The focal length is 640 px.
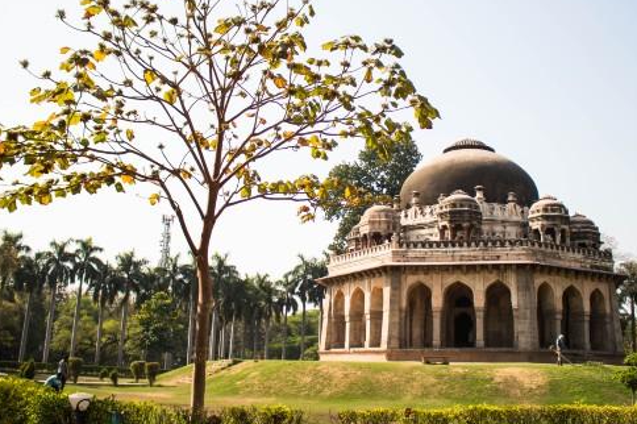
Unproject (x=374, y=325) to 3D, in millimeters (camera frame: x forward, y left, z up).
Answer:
(34527, -3000, -6049)

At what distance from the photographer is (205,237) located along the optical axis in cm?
1043

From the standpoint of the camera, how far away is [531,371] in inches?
960

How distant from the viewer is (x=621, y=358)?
109 feet

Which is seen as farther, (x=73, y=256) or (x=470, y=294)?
(x=73, y=256)

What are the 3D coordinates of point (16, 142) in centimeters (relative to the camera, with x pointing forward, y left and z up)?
(822, 374, 87)

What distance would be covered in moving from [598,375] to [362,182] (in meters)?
28.9

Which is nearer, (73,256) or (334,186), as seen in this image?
(334,186)

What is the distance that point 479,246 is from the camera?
31779 mm

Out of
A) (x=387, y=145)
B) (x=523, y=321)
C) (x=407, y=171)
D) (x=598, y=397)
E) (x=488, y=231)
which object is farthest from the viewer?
(x=407, y=171)

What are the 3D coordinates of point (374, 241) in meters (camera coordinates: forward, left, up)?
(36.77, -3.21, -1.68)

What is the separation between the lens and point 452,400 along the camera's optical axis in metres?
22.7

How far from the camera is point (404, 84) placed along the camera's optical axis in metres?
9.11

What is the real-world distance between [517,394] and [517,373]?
1.73 m

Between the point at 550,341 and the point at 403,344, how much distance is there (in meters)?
7.47

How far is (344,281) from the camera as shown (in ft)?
122

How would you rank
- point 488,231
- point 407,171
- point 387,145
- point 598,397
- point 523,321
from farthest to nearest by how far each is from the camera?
point 407,171
point 488,231
point 523,321
point 598,397
point 387,145

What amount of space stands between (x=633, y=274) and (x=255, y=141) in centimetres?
4228

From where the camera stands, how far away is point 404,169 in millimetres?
52257

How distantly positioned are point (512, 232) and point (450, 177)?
494 cm

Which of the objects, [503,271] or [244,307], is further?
[244,307]

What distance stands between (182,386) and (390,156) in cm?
2661

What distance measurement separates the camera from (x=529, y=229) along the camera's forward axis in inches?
1405
